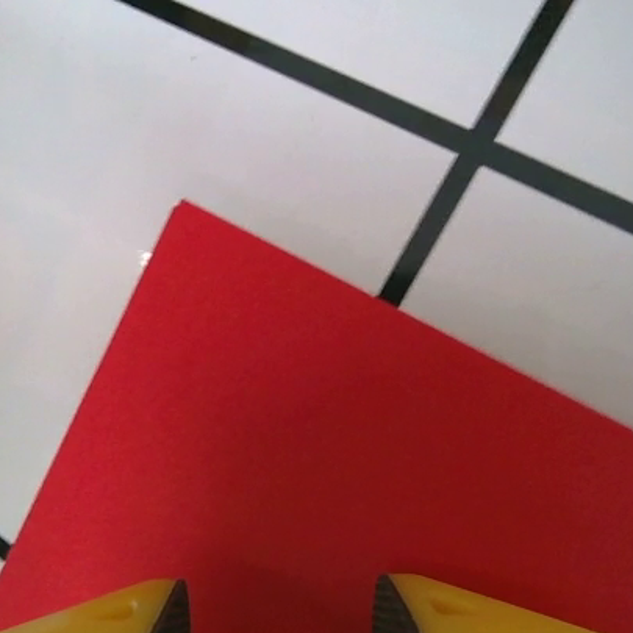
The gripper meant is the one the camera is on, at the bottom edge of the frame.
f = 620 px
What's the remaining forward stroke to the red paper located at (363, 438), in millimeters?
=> 14 millimeters
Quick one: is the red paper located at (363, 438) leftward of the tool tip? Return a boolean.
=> false
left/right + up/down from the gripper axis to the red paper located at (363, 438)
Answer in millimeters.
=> right 13 millimeters and up 22 millimeters
